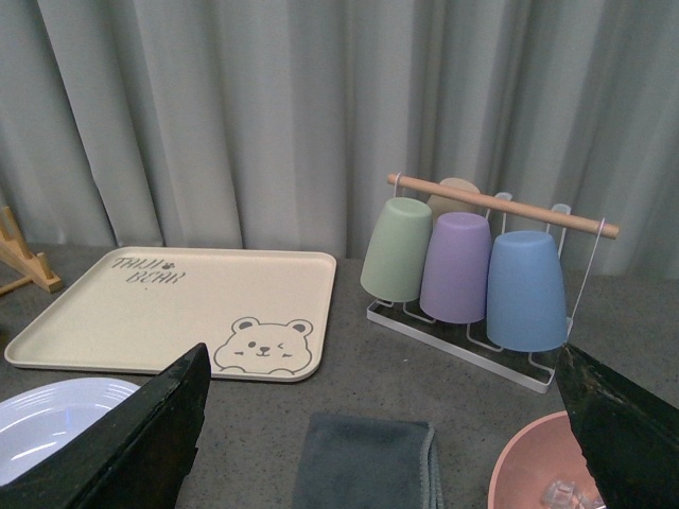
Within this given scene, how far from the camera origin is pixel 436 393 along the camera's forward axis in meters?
0.45

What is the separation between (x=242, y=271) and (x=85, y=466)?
24.06 inches

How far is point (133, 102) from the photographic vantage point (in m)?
0.61

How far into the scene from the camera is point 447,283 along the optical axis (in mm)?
446

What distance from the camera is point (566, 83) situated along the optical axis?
544 millimetres

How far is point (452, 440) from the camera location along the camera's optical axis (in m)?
0.40

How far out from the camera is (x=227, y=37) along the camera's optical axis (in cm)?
55.5

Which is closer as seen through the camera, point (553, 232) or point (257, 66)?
point (553, 232)

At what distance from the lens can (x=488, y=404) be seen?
0.43 metres

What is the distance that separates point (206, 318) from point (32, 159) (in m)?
0.40

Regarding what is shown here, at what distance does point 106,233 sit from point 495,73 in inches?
26.30

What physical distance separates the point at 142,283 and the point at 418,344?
1.382 feet

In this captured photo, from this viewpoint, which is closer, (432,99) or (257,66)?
(257,66)

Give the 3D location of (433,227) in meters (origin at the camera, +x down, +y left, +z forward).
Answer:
(-0.036, -0.104, 0.472)

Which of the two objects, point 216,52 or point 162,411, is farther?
point 216,52

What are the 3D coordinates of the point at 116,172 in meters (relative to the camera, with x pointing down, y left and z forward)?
(-0.134, 0.342, 0.640)

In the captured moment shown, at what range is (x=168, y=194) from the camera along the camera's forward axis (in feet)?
2.24

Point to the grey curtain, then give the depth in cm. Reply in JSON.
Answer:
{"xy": [266, 117], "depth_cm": 59.1}
